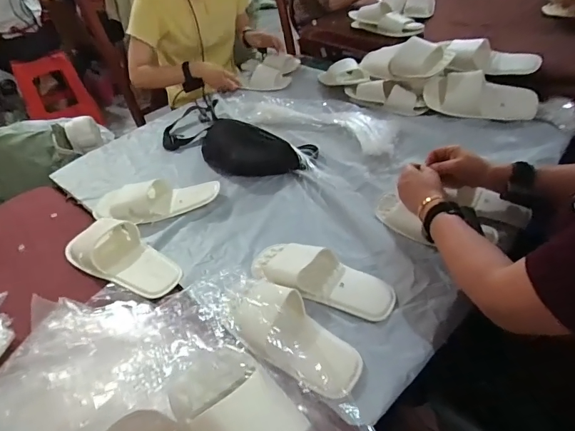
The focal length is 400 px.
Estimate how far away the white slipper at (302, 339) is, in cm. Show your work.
Opposite edges: (235, 295), (357, 381)
Actual size parallel to the image plane: about 22.9 cm
Size in the image = sqrt((357 - 235)^2 + (381 - 295)^2) = 149 px
Distance from the camera = focal length * actual size / size in the image = 400 * 22.9 / 149 = 61.5 cm
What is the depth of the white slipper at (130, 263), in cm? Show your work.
Opposite edges: (74, 237), (179, 282)
Actual size parallel to the image plane: about 21.6 cm
Size in the image = sqrt((179 - 74)^2 + (282 - 237)^2) = 114 px
Distance from the camera = focal length * actual size / size in the image = 400 * 21.6 / 114 = 75.8 cm
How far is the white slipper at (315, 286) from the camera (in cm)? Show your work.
Opposite edges: (261, 251), (394, 307)
Actual size parallel to the image plane: about 24.4 cm
Size in the image = sqrt((394 - 261)^2 + (307 - 251)^2) = 144 px
Distance from the camera = focal length * actual size / size in the image = 400 * 24.4 / 144 = 67.8 cm
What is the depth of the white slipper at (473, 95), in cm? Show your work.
Opposite edges: (422, 90), (538, 99)
Actual size parallel to the image plane: about 28.7 cm
Size in the image = sqrt((538 - 422)^2 + (99 - 90)^2) = 116 px
Distance from the camera = focal length * actual size / size in the image = 400 * 28.7 / 116 = 99.0 cm
